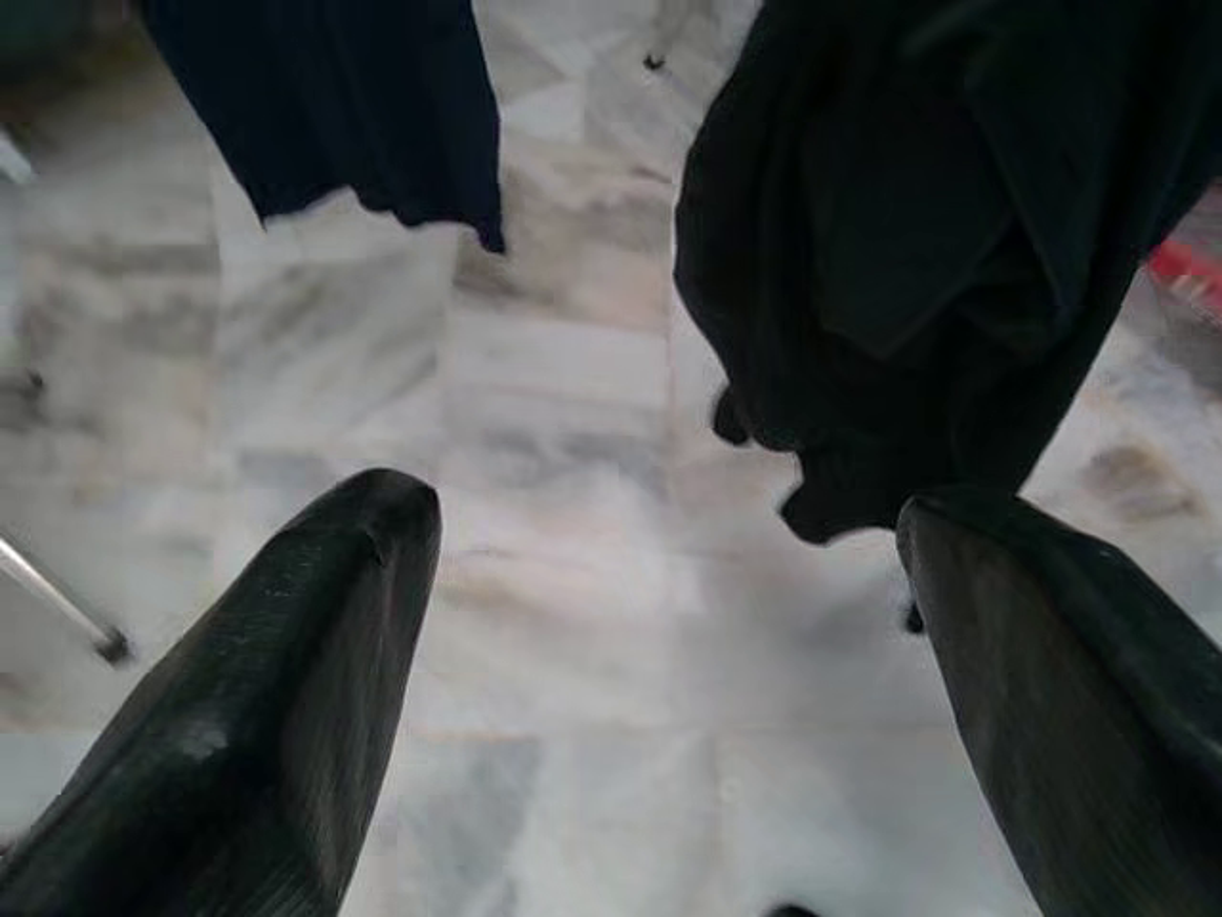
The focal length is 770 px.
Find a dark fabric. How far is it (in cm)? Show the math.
Location: (825, 272)
Edge pixels: (676, 271), (1133, 271)
Span in the image = 1133 - 676 = 457 px
True span ≈ 18.1 cm
Depth = focal length * true span / span in the image = 770 * 18.1 / 457 = 30.5 cm
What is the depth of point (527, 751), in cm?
78.4
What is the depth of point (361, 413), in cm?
96.3
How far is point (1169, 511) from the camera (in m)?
0.89
